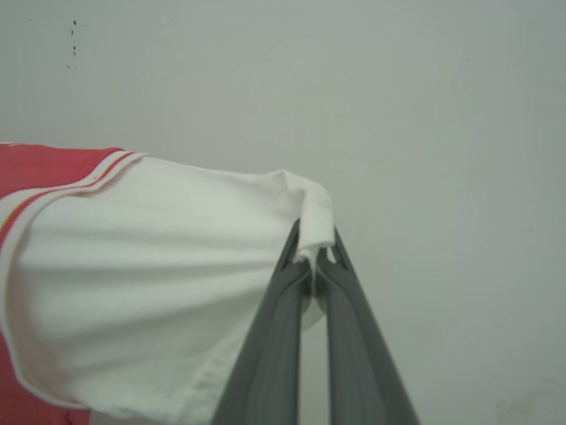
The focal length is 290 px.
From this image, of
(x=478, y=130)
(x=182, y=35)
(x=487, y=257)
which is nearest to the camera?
(x=182, y=35)

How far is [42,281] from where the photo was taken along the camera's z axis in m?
0.173

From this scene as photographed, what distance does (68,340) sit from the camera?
0.570 ft

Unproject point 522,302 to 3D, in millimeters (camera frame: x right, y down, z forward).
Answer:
(370, 140, 408)

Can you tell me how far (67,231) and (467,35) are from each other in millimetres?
473

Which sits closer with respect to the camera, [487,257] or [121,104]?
[121,104]

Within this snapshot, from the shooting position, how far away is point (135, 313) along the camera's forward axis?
16.1 centimetres

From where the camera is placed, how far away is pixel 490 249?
1.293 feet

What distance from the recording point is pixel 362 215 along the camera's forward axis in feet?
1.186

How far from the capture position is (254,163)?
353mm

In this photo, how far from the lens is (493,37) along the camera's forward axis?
0.346 m

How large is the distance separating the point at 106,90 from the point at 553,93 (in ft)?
1.872

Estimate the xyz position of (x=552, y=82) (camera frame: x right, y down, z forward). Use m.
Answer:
(0.369, -0.179, 0.348)

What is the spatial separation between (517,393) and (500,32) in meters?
0.564

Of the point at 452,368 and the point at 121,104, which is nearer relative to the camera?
the point at 121,104

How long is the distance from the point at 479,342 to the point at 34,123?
675 mm

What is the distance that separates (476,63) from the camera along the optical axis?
35.3 centimetres

